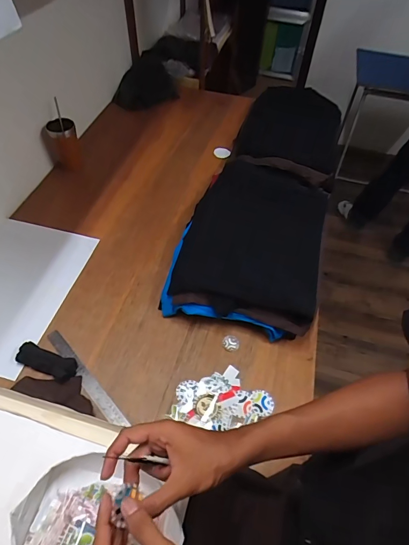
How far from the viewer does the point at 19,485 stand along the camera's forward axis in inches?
18.99

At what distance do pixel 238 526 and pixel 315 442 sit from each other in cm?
31.9

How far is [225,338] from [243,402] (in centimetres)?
14.8

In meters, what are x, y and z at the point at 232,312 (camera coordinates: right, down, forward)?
(0.063, 0.091, 0.798)

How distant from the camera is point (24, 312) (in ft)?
3.14

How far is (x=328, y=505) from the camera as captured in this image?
408mm

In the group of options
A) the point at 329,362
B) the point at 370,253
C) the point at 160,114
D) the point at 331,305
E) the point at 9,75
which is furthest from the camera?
the point at 370,253

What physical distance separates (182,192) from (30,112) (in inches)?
19.80

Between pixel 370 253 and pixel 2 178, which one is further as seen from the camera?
pixel 370 253

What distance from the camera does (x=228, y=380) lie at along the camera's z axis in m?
0.76

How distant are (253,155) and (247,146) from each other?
3.7 centimetres

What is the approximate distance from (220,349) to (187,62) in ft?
4.10

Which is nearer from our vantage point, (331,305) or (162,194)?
(162,194)

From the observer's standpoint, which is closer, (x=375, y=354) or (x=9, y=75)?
(x=9, y=75)

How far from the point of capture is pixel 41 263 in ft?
3.18

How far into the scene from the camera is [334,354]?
1667 mm

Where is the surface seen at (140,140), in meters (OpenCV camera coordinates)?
(-0.229, -0.472, 1.253)

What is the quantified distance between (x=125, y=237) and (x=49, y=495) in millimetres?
653

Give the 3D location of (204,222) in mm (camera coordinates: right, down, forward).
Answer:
(-1, -145, 1013)

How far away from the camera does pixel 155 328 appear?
825 mm

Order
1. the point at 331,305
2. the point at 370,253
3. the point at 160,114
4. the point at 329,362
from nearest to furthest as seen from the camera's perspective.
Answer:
the point at 160,114, the point at 329,362, the point at 331,305, the point at 370,253

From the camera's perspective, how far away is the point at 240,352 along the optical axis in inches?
31.58

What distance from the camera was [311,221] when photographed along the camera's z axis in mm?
1121
